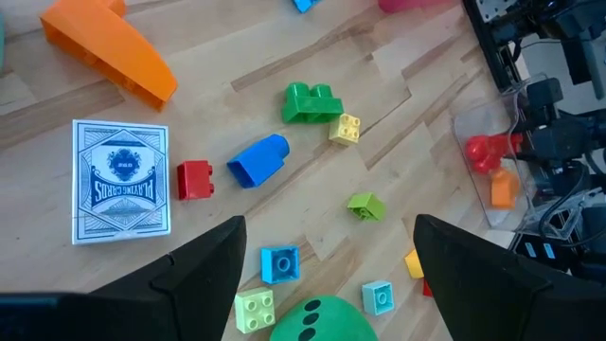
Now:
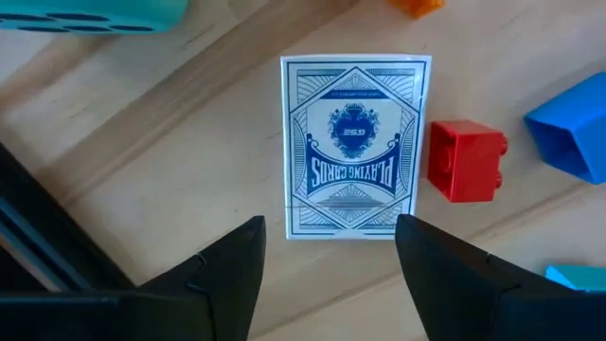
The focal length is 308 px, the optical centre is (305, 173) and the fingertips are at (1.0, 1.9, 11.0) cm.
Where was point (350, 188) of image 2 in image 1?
[124, 201]
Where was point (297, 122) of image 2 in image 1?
[84, 158]
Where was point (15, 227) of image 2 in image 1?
out of view
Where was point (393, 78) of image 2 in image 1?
[147, 136]
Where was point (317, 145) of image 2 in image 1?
[99, 173]
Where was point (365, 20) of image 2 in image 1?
[129, 110]
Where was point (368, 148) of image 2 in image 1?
[135, 174]
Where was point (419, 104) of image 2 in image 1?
[164, 150]
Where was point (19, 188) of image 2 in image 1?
out of view
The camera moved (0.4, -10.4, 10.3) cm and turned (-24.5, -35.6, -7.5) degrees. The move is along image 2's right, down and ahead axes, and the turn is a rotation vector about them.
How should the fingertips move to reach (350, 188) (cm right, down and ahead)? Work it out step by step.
Same point in image 1: (124, 201)
Lens distortion: small
Corrected for the turn = (124, 201) rotated by (24.5, 35.6, 7.5) degrees = (338, 56)
Disparity in y = 56 - 188 = -132 px
Pixels from centre = 56 - 173 = -117 px
Depth = (focal length * move down - pixels from centre * move ahead) / disparity = (308 * (-10.4) - (-117) * 10.3) / (-132) = (-3203.2 - (-1205.1)) / (-132) = -1998.1 / (-132) = 15.1 cm
Right of the camera = (x - centre x) * depth / focal length = (350 - 305) * 15.1 / 308 = 2.2 cm
Down from the camera = (y - centre y) * depth / focal length = (188 - 173) * 15.1 / 308 = 0.7 cm
Offset = (right, down, depth) - fingertips = (2.2, 0.7, 15.1) - (1.0, 1.9, 11.0) = (1.2, -1.2, 4.1) cm
Is that point where the fingertips would close? no
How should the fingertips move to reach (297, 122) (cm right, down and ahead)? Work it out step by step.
Same point in image 1: (84, 158)
Lens distortion: small
Corrected for the turn = (84, 158) rotated by (24.5, 35.6, 7.5) degrees = (307, 13)
Disparity in y = 13 - 122 = -109 px
Pixels from centre = 13 - 173 = -160 px
Depth = (focal length * move down - pixels from centre * move ahead) / disparity = (308 * (-10.4) - (-160) * 10.3) / (-109) = (-3203.2 - (-1648)) / (-109) = -1555.2 / (-109) = 14.3 cm
Right of the camera = (x - centre x) * depth / focal length = (297 - 305) * 14.3 / 308 = -0.4 cm
Down from the camera = (y - centre y) * depth / focal length = (122 - 173) * 14.3 / 308 = -2.4 cm
Offset = (right, down, depth) - fingertips = (-0.4, -2.4, 14.3) - (1.0, 1.9, 11.0) = (-1.4, -4.3, 3.3) cm
Is that point where the fingertips would close? no
